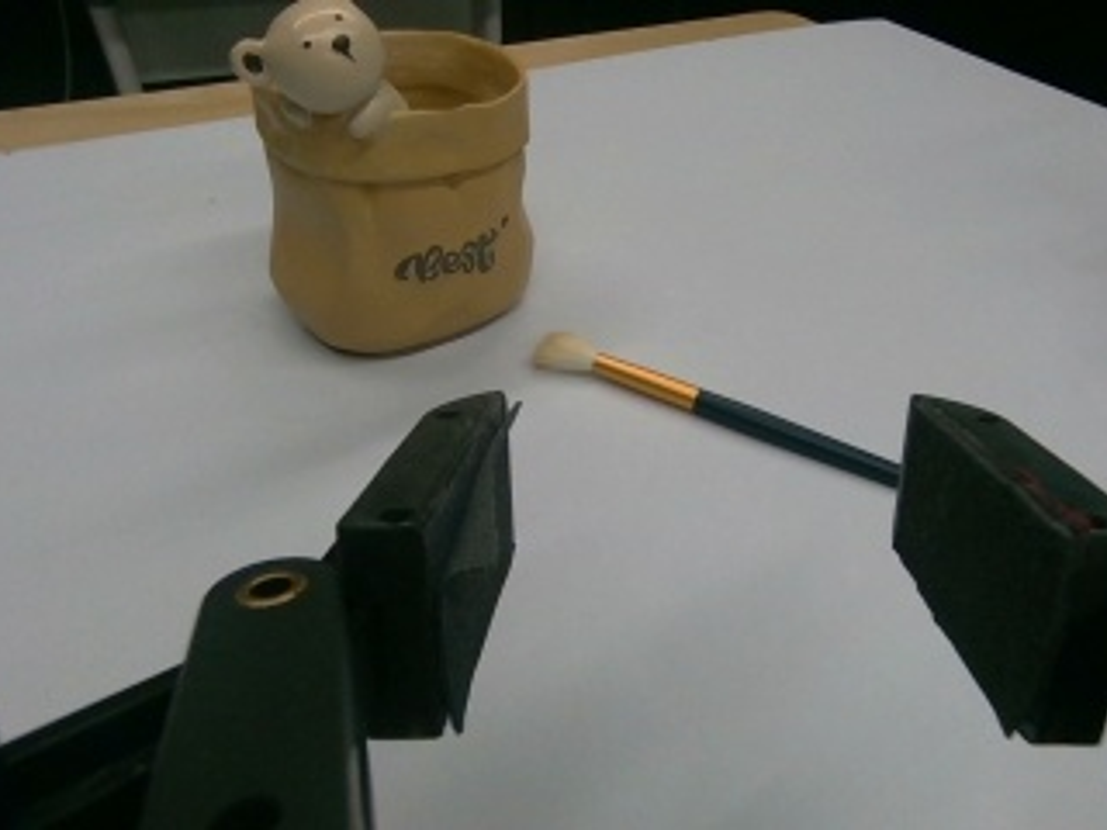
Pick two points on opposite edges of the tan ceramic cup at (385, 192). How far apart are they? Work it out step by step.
Actual span ~ 7.1 cm
Endpoints: (274, 203), (519, 179)
Span in pixels = sqrt((519 - 274)**2 + (203 - 179)**2) = 246 px
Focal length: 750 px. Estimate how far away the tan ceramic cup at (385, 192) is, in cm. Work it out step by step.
Distance from the camera = focal length * actual span / span in pixels = 750 * 7.1 / 246 = 21.6 cm
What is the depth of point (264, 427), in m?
0.213
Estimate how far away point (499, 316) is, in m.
0.266
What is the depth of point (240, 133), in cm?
34.9
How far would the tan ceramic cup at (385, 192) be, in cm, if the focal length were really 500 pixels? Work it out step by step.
Distance from the camera = focal length * actual span / span in pixels = 500 * 7.1 / 246 = 14.4 cm
